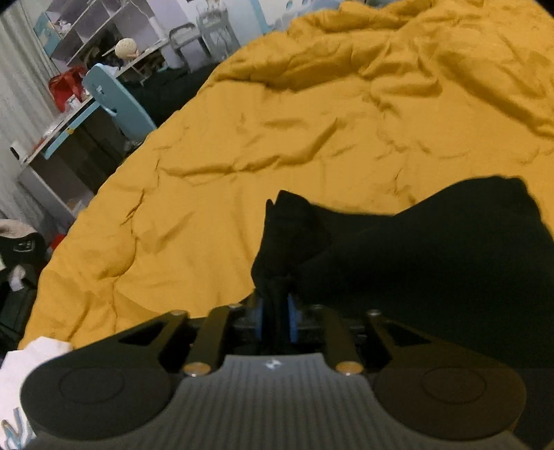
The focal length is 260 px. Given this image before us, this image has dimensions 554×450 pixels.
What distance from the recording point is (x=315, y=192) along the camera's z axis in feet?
0.828

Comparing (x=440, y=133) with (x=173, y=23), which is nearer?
(x=440, y=133)

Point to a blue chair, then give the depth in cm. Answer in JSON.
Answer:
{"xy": [118, 104], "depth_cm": 72.6}

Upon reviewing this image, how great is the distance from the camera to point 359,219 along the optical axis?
0.215 metres

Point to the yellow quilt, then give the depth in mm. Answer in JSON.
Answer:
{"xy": [277, 145], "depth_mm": 318}

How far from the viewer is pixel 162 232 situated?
0.917 ft

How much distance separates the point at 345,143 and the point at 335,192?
3.05 inches

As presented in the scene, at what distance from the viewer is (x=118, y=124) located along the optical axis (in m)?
0.882

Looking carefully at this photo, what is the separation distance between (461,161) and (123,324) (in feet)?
1.316

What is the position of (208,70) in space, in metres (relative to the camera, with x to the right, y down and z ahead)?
(-0.223, -0.555, 0.737)

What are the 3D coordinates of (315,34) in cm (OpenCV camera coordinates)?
(11.2, -54.3, 54.8)

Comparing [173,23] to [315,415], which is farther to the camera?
[173,23]

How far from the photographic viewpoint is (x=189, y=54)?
1223mm

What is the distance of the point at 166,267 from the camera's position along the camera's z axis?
0.824 feet

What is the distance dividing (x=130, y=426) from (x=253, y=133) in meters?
0.378

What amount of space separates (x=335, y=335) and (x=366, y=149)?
0.249m

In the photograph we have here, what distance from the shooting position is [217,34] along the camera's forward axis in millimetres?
1184

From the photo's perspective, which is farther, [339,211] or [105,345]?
[339,211]

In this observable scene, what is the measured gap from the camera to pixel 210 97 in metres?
0.465

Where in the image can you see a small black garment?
(433, 249)
